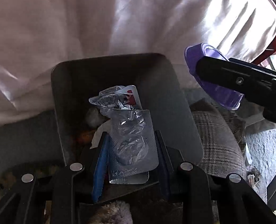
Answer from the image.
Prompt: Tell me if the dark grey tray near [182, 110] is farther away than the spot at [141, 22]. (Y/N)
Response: Y

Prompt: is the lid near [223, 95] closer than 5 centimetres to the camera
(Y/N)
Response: N

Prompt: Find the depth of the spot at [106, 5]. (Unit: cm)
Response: It's 13.1 centimetres away.

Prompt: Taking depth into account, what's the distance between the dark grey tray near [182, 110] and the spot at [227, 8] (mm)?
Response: They're about 172 millimetres apart.

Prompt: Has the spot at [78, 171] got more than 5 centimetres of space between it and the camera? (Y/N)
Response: Y

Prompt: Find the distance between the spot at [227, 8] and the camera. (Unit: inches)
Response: I'd estimate 6.7 inches.

